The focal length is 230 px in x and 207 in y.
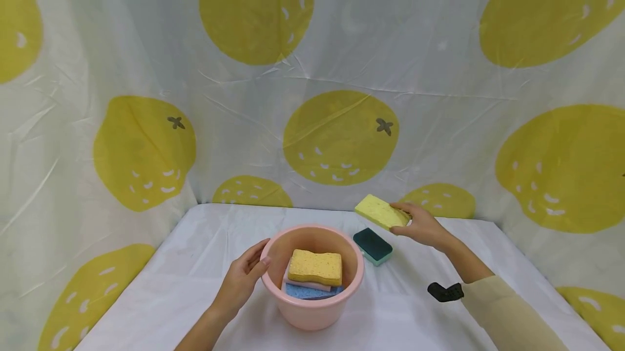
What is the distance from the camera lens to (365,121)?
24.57 inches

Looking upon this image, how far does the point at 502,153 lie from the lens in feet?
2.103

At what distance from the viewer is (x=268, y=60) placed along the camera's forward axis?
1.839 ft

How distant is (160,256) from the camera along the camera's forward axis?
61.1 centimetres

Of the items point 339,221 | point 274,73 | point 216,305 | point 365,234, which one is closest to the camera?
point 216,305

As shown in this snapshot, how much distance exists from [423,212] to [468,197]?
13.48 inches

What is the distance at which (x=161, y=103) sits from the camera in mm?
594

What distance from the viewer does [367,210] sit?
558 millimetres

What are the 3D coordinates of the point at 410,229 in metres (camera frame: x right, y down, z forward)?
(0.220, 0.129, 0.485)

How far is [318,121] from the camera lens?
2.049 ft

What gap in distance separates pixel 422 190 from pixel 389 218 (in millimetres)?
268

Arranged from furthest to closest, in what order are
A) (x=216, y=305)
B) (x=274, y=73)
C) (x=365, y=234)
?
(x=365, y=234) > (x=274, y=73) > (x=216, y=305)

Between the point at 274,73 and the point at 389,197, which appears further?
the point at 389,197

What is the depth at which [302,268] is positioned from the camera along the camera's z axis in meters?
0.466

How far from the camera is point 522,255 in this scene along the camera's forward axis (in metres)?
0.620

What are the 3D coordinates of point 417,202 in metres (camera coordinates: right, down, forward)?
(0.361, 0.101, 0.748)

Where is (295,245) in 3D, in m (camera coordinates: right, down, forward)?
(-0.026, 0.177, 0.519)

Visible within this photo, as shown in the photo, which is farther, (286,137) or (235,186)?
(235,186)

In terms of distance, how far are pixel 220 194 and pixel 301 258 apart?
0.441 metres

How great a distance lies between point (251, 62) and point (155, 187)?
1.477 feet

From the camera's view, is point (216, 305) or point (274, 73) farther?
point (274, 73)

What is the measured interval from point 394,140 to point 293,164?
0.302 meters

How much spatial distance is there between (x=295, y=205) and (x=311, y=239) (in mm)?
273
